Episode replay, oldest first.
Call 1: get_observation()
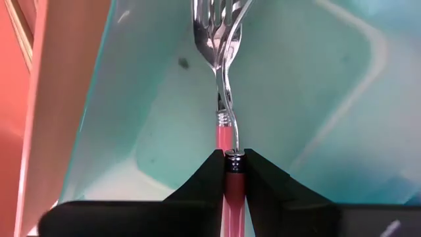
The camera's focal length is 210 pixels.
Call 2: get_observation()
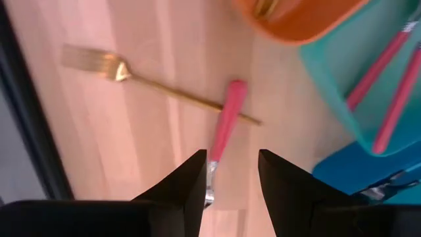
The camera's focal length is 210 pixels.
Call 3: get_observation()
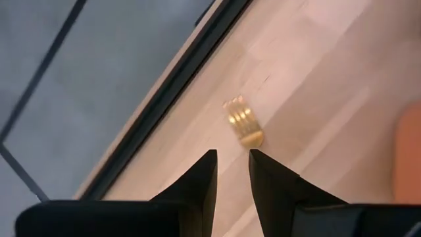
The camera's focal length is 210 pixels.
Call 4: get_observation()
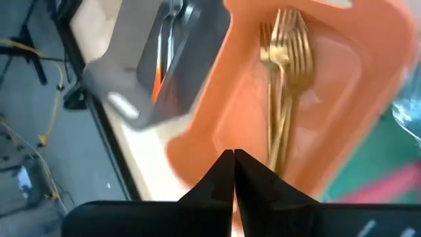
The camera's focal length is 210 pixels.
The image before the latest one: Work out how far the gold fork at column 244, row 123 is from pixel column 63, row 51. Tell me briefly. Approximately 1114 mm.
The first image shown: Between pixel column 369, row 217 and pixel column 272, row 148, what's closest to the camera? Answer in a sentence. That's pixel column 369, row 217.
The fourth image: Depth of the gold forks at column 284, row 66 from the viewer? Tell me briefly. Somewhere near 223 mm.
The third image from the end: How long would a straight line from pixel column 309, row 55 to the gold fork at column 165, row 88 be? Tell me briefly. Roughly 155 mm in a straight line.
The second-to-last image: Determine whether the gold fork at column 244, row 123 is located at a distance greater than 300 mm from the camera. No.
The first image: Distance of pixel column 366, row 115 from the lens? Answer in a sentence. It's roughly 133 mm from the lens.
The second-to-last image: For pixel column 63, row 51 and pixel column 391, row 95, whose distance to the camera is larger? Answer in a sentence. That would be pixel column 63, row 51.
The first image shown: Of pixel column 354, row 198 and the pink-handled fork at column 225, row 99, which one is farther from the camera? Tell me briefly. Farther: pixel column 354, row 198
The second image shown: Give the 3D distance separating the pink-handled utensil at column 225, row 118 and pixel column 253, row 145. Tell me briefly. ~55 mm
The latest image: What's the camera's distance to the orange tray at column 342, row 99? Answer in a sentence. The orange tray at column 342, row 99 sits about 202 mm away.
